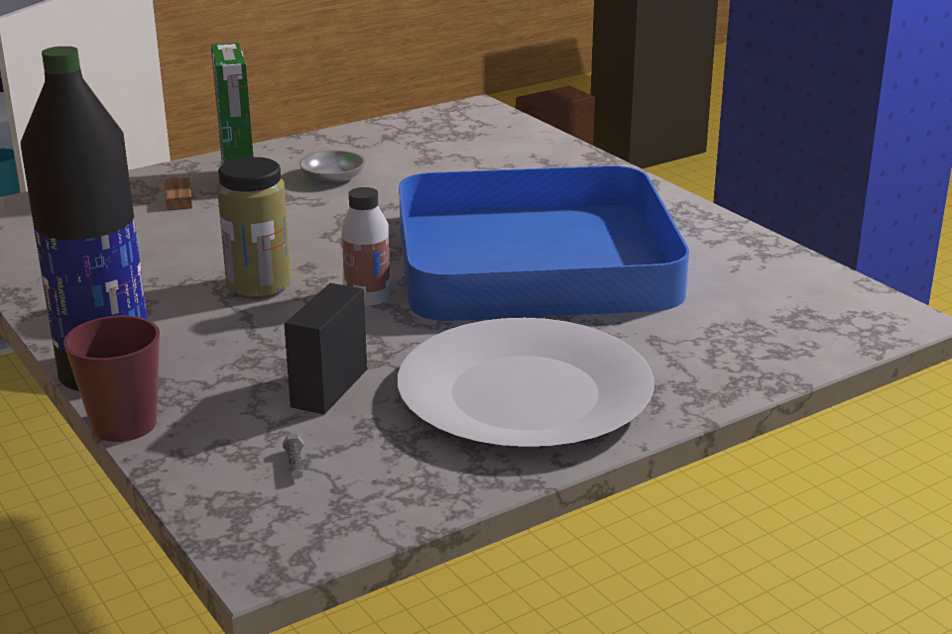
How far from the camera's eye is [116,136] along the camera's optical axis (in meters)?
1.203

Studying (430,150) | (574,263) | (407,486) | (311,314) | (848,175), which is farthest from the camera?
(848,175)

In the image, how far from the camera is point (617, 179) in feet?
5.412

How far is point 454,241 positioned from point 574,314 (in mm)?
217

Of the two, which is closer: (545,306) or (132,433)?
(132,433)

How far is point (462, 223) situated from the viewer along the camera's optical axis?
1.617m

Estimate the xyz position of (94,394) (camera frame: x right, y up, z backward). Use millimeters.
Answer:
(-324, -66, -1177)

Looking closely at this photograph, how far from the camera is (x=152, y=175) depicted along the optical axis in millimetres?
1761

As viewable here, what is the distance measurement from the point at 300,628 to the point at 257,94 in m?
2.179

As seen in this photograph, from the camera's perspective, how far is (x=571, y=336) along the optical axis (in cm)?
134.4

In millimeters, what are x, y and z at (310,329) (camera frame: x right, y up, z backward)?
(-144, -11, -1206)

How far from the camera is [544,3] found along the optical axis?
14.528 ft

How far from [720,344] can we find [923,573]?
3.594ft

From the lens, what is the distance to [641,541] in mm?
2335

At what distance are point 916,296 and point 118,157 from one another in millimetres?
1980

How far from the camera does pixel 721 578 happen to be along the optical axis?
224.8 cm

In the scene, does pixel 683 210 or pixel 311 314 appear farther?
pixel 683 210
